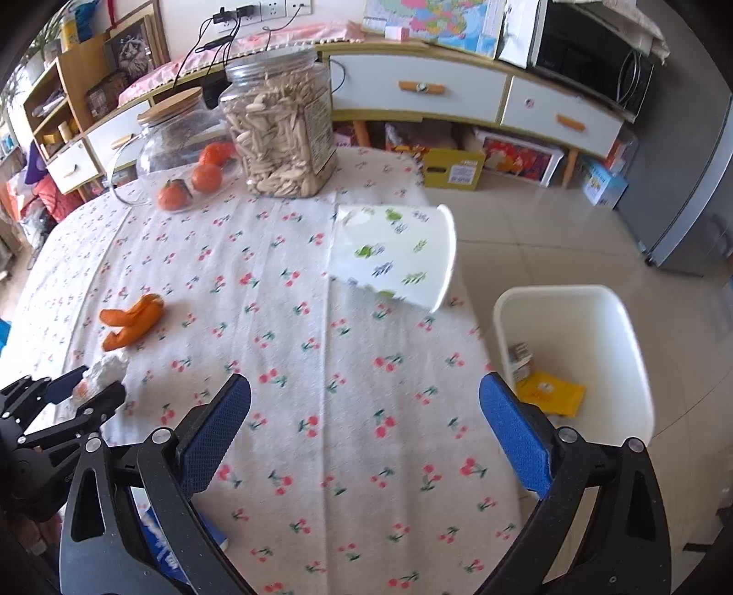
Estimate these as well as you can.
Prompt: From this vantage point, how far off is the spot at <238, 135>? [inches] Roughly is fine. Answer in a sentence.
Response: The spot at <238, 135> sits about 9 in away.

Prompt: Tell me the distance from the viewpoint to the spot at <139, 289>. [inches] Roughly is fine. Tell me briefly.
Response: 9 in from the camera.

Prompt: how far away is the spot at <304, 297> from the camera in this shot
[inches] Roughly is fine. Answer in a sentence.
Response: That's 8 in.

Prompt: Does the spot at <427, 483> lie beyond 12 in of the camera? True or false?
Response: False.

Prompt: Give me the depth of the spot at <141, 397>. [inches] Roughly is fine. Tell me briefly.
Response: About 6 in.

